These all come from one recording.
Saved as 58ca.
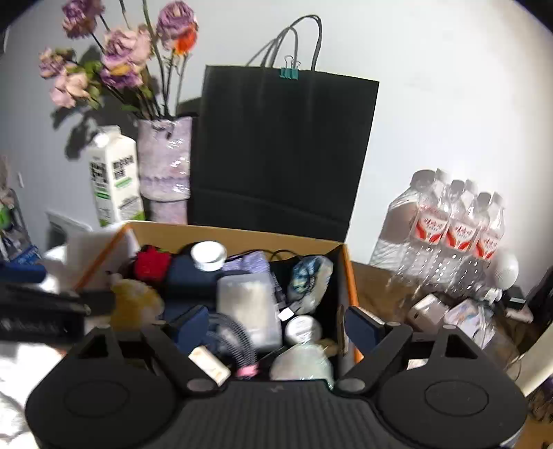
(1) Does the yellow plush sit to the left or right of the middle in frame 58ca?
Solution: Left
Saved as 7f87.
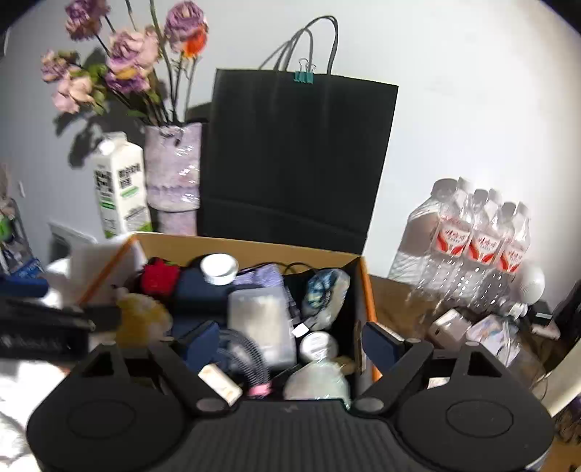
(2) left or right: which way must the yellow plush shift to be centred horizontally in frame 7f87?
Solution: Right
